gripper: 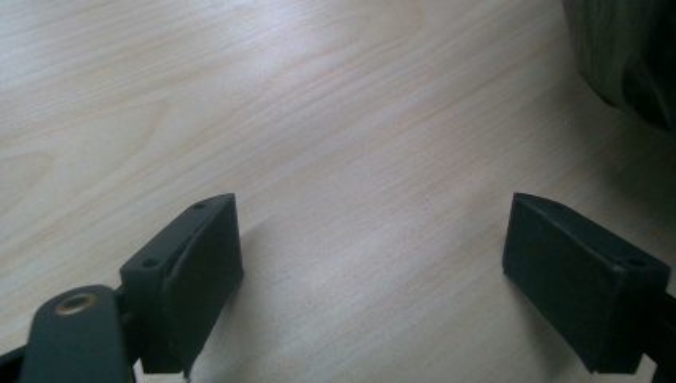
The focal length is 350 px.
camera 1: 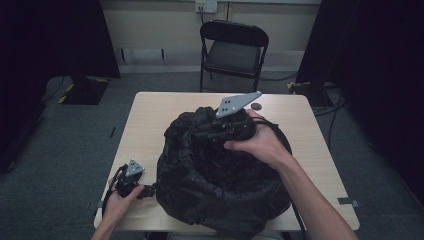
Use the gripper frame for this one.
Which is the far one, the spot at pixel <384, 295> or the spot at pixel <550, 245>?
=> spot at pixel <384, 295>
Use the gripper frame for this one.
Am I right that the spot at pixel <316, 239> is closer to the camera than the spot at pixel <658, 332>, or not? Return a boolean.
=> false
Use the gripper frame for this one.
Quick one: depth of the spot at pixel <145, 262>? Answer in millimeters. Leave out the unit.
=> 67
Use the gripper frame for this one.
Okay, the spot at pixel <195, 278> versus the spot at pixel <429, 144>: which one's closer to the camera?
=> spot at pixel <195, 278>
